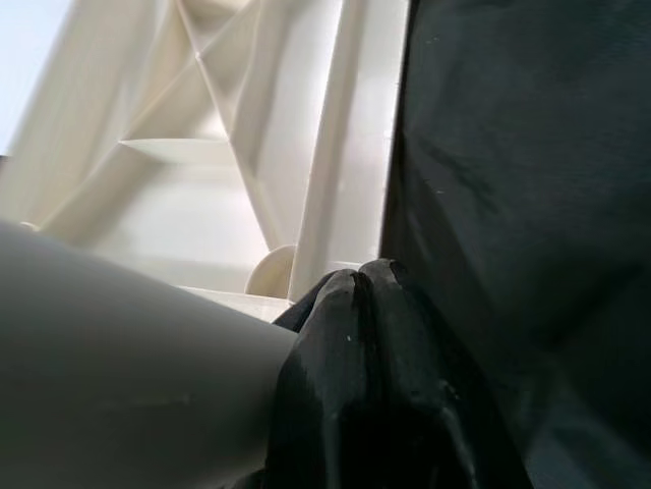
Q: From where this photo was taken, how far away is the spot at (x=241, y=431) in cm? Roughly is fine. Leave out the unit.
A: 6
Q: If I'm looking through this camera, how far away is the spot at (x=234, y=420) in cm? Roughly is fine. Leave out the unit.
A: 6
Q: I'd like the distance from the camera to the spot at (x=271, y=363). In cm, please. Roughly is fine. Leave out the unit.
A: 7
Q: What's the as-the-crow-flies distance from the spot at (x=251, y=346) to the spot at (x=418, y=287) in cm? Roughly is fine. Leave out the unit.
A: 3
Q: What is the depth value of the spot at (x=418, y=287) in cm? Roughly is fine. Leave out the unit.
A: 8
Q: In this picture, how far from the camera is the spot at (x=292, y=369) in cm? Roughly is fine. Leave out the unit.
A: 6
Q: depth from camera for the spot at (x=251, y=346)
In cm, please. Roughly is fine. Leave out the unit.
A: 7
